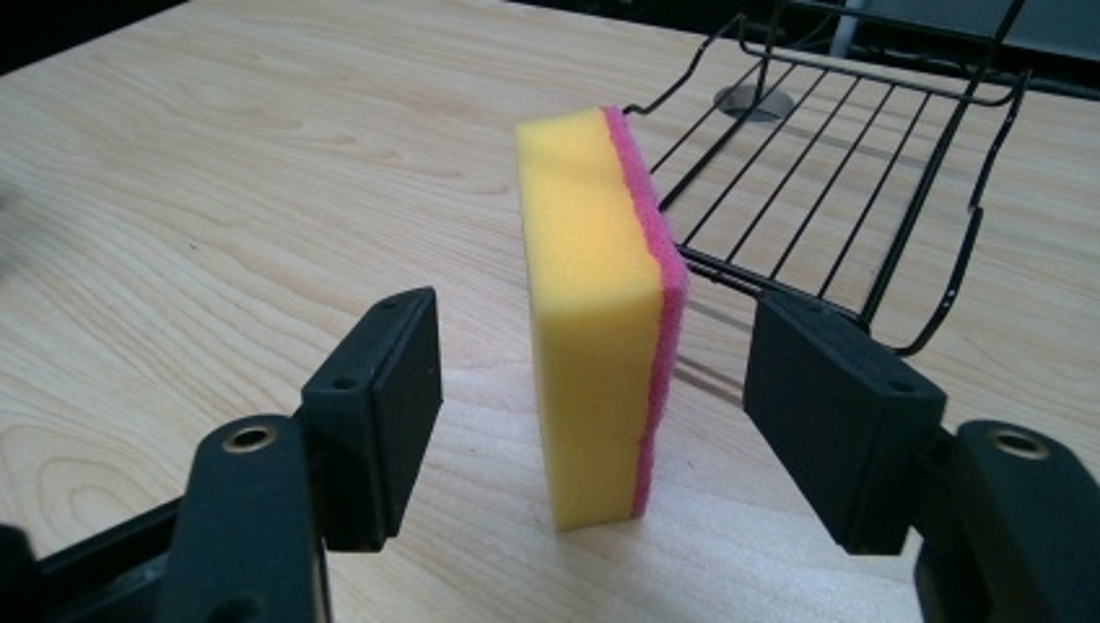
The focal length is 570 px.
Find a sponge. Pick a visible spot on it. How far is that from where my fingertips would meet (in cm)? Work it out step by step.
Where the fingertips would meet: pixel (593, 344), depth ≈ 11.2 cm
Sponge: pixel (605, 266), depth ≈ 10.9 cm
Ahead = object depth − fingertip depth = 10.9 − 11.2 = -0.3 cm
Right of the fingertips ≈ 0.2 cm
Down from the fingertips ≈ -1.5 cm
Total distance = √(ahead² + right² + down²) = √((-0.3)² + 0.2² + (-1.5)²) = 1.5 cm
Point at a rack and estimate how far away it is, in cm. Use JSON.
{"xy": [800, 172], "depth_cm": 30.8}
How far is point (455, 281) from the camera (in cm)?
26.5
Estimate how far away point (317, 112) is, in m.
0.384
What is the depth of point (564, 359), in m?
0.116
